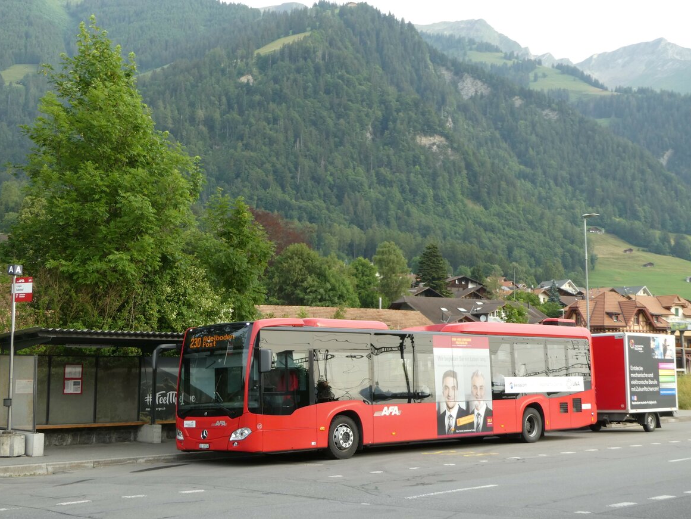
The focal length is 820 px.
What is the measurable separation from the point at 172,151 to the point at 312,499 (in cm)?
1670

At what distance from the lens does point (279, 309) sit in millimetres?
70353

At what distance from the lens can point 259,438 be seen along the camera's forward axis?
16774mm

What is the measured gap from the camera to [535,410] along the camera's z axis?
914 inches

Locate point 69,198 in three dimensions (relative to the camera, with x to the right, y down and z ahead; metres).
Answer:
(-8.10, -1.80, 24.01)

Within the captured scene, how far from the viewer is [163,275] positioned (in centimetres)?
2612

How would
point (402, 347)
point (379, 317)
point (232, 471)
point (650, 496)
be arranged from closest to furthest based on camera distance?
point (650, 496)
point (232, 471)
point (402, 347)
point (379, 317)

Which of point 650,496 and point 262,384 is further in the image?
point 262,384

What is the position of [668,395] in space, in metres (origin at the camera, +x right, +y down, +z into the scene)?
(10.99, 4.63, 27.92)

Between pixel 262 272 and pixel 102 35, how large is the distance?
1126 centimetres

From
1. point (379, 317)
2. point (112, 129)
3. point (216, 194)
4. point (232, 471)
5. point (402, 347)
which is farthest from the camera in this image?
point (379, 317)

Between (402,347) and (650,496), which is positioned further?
(402,347)

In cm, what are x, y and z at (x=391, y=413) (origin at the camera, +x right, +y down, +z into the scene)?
(108, 360, 1910)

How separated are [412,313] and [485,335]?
5683cm

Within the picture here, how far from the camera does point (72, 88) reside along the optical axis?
26.5m

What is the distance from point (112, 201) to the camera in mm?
24254

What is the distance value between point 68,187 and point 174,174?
3208 mm

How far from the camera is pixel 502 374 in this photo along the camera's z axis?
72.6ft

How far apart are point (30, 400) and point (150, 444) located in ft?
11.3

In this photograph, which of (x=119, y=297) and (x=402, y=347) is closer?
(x=402, y=347)

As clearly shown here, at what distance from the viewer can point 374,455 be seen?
1932 centimetres

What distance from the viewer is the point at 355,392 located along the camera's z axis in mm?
18454

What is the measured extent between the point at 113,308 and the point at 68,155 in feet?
16.1
